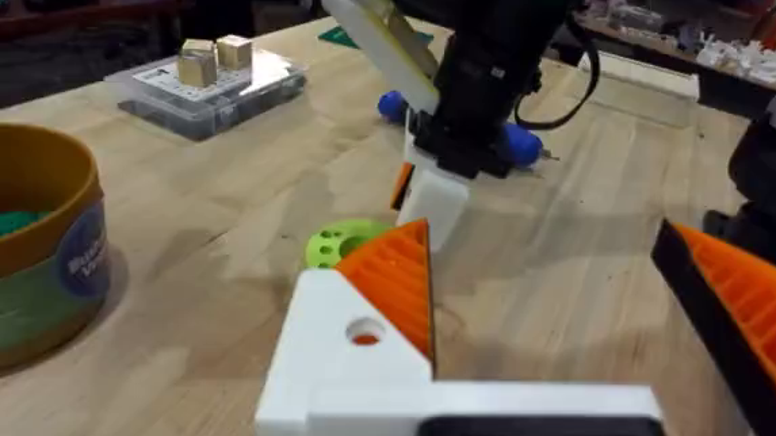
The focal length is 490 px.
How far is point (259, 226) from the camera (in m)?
0.425
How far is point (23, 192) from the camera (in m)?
0.342
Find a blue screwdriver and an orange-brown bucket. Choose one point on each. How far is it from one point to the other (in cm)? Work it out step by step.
Blue screwdriver: at (522, 145), depth: about 56.9 cm
Orange-brown bucket: at (39, 260), depth: about 26.4 cm
Gap in the image plane: about 33.1 cm
Depth gap = 56.9 - 26.4 = 30.5 cm
Total distance = sqrt(gap in the image plane^2 + depth gap^2) = sqrt(33.1^2 + 30.5^2) = 45.0 cm
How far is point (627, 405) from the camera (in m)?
0.082
